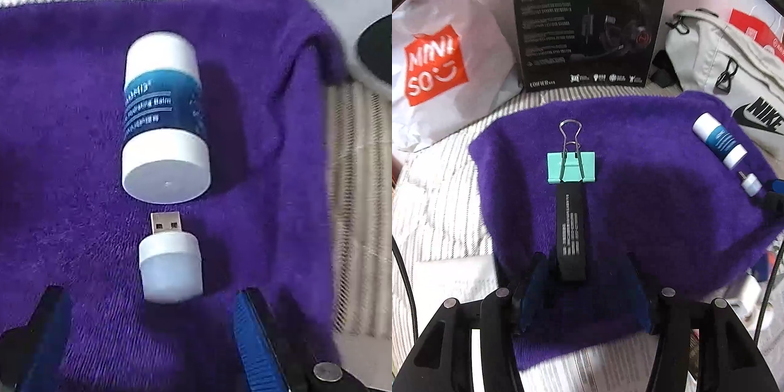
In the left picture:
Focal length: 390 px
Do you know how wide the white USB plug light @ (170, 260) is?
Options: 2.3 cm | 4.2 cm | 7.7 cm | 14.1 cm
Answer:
2.3 cm
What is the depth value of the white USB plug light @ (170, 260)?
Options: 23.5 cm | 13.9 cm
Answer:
13.9 cm
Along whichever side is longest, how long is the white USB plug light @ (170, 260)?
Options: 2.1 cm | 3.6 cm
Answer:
3.6 cm
